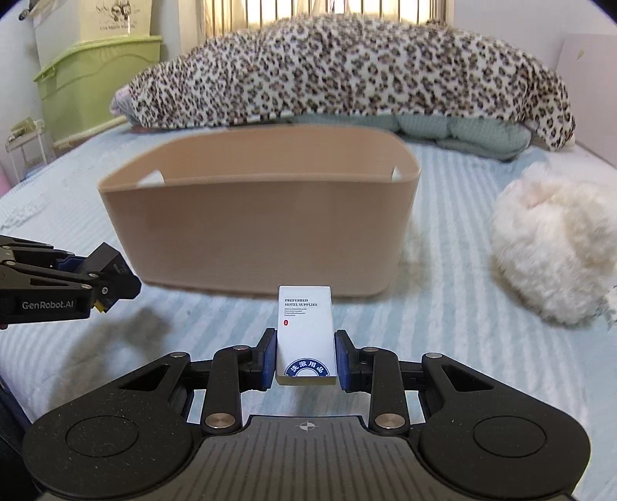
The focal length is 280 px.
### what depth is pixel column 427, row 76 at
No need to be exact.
approximately 535 mm

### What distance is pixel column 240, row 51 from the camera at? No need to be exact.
approximately 663 mm

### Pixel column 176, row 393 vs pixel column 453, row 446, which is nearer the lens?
pixel column 453, row 446

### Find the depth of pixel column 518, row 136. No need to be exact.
approximately 554 mm

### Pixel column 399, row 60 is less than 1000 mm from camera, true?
yes

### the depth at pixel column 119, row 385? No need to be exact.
approximately 64 mm

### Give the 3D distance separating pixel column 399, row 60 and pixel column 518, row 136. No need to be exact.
approximately 374 mm

